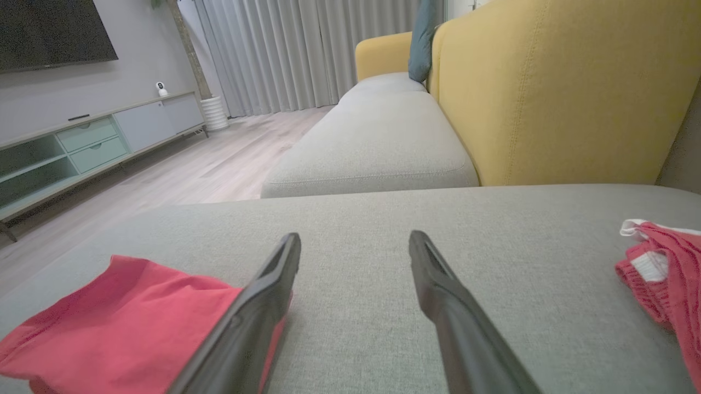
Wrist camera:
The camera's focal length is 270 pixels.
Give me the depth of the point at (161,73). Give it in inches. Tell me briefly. The camera sees the point at (161,73) at a depth of 109.1 in.
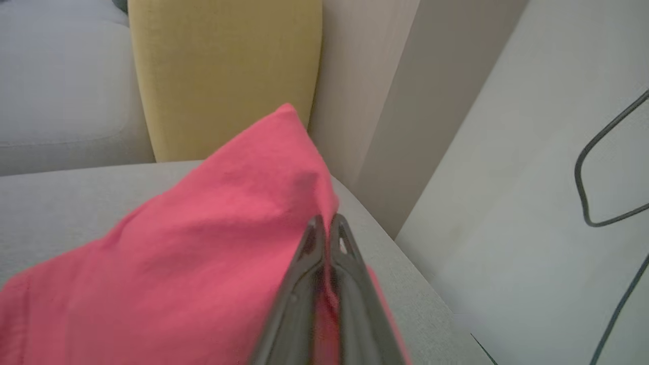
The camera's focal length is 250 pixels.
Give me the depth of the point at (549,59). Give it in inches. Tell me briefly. The camera sees the point at (549,59) at a depth of 14.5 in.
